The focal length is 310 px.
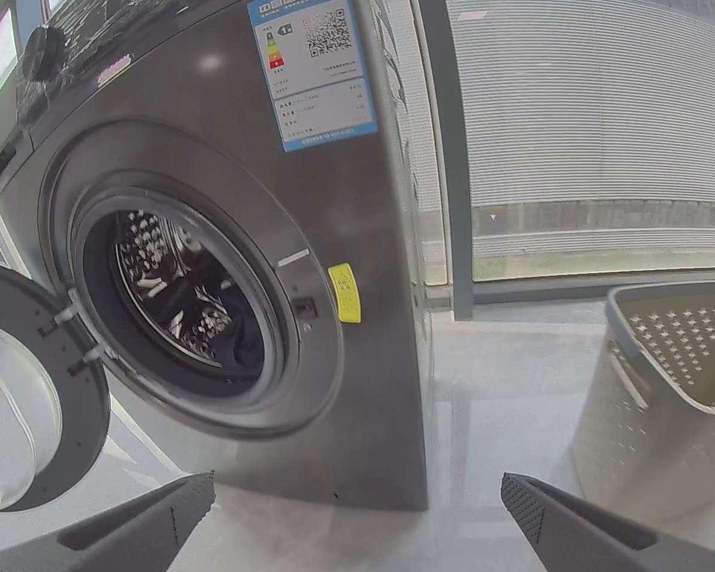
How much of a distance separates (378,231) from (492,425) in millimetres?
596

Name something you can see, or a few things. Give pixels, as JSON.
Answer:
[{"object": "basket", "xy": [701, 388]}]

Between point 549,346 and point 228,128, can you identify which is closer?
point 228,128

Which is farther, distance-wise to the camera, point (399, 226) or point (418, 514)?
point (418, 514)

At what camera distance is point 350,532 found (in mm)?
467

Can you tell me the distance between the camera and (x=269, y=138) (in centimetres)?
21.4

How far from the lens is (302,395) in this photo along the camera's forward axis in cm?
35.6

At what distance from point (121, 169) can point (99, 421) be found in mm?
415

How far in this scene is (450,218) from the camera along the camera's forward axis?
844mm

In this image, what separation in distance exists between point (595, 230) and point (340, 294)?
1.064 m

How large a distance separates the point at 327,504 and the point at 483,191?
0.928 meters

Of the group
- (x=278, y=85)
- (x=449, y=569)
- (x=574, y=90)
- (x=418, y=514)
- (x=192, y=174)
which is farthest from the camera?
(x=574, y=90)

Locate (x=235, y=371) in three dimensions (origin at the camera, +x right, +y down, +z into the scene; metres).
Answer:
(-0.190, 0.129, 0.447)

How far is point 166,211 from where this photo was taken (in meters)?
0.261

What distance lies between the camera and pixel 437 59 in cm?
65.6

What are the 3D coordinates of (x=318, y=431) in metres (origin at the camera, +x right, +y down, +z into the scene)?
(-0.051, 0.192, 0.380)

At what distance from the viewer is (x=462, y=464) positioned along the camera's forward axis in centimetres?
55.1

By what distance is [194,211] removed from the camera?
0.260 m
